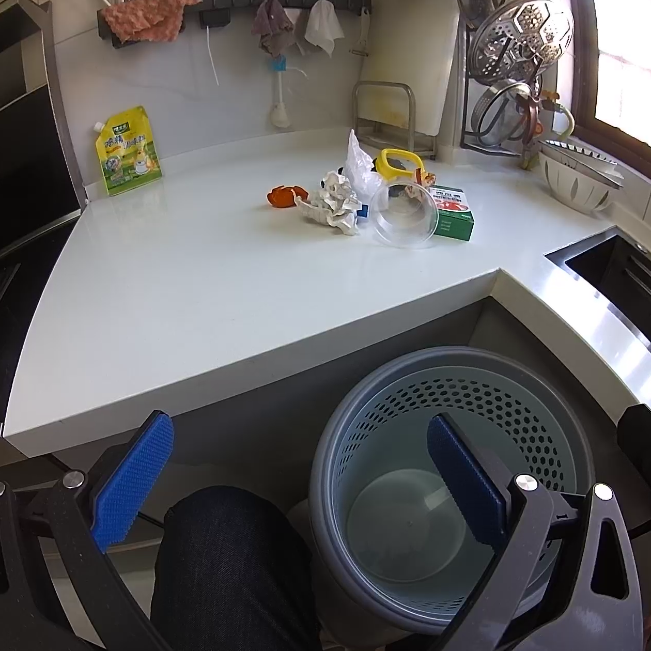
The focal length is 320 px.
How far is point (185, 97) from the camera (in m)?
0.512
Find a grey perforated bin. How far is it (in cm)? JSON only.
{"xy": [396, 449], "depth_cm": 38.4}
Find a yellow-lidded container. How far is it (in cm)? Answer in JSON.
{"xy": [397, 166], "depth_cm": 40.1}
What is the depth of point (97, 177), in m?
0.532
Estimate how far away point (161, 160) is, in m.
0.577
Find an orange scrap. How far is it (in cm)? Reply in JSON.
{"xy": [283, 197], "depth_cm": 37.9}
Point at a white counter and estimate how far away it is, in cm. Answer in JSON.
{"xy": [198, 290], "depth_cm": 27.2}
